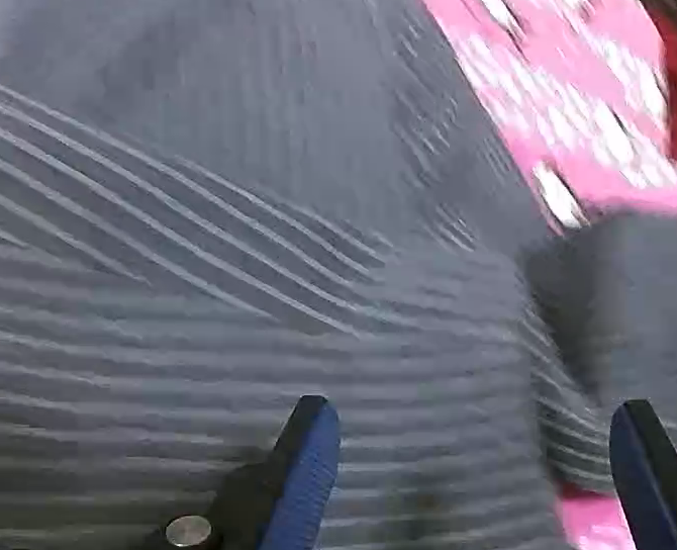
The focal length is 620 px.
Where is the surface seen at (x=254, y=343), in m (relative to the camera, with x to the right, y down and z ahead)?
(-0.026, 0.020, 0.185)

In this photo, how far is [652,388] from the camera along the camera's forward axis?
0.225 m

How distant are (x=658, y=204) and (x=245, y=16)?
12.40 inches

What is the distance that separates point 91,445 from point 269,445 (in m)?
0.050

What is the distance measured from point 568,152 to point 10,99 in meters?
0.306

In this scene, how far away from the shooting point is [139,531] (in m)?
0.140

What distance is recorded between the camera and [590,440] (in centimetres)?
21.9

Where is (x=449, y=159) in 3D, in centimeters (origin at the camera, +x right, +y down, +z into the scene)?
(4.5, -4.8, 25.3)

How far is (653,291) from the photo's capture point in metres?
0.235

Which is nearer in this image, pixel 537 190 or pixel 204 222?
pixel 204 222

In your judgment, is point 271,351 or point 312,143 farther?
point 312,143

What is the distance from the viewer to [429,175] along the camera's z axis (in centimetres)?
24.5

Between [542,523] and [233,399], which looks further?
[542,523]

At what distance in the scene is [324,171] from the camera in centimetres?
22.4

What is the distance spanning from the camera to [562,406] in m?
0.222

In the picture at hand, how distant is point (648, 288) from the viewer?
0.236 meters

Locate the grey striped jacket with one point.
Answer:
(77, 233)

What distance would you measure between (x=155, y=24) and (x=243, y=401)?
0.136 metres
